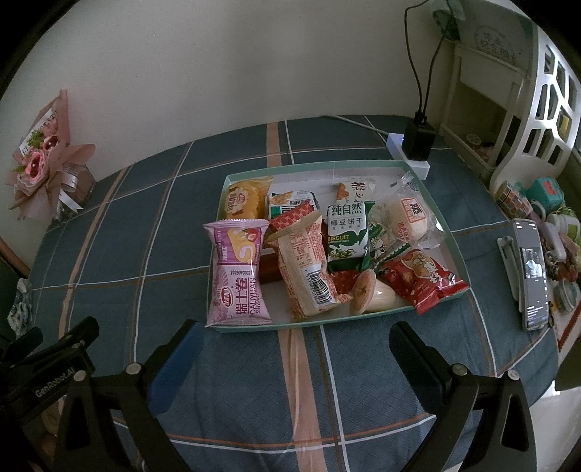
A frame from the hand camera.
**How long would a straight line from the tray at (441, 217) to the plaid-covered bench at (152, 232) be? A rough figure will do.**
0.43 m

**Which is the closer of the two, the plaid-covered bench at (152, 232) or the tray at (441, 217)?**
the tray

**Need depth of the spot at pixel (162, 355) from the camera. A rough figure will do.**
0.07 m

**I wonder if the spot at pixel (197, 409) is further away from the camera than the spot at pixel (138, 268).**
no

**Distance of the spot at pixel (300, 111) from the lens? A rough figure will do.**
0.45 m

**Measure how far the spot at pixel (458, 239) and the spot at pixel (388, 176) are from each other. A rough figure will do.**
0.15 m

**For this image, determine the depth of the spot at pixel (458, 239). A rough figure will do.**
0.25 m

